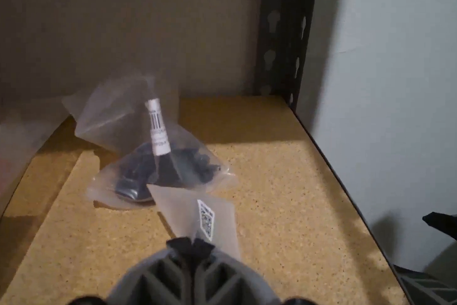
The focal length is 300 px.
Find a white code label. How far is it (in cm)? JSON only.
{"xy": [161, 147], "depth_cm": 16.9}
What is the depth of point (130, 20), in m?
0.287
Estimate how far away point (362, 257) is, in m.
0.164
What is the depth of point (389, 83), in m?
0.345
